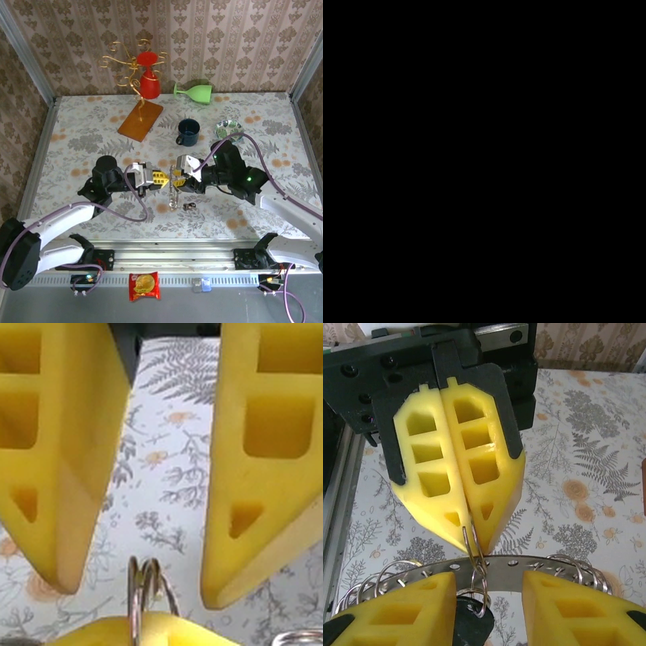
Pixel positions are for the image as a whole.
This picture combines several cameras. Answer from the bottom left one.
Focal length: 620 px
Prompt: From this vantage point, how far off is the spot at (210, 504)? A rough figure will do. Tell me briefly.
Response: Around 10 cm.

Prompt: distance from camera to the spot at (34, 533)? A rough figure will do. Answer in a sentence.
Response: It's 10 cm away.

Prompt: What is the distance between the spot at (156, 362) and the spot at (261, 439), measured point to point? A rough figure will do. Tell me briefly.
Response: ~54 cm

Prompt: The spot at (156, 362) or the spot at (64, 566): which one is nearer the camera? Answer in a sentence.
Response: The spot at (64, 566) is nearer the lens.

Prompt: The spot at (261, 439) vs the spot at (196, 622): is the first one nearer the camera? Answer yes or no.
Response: yes

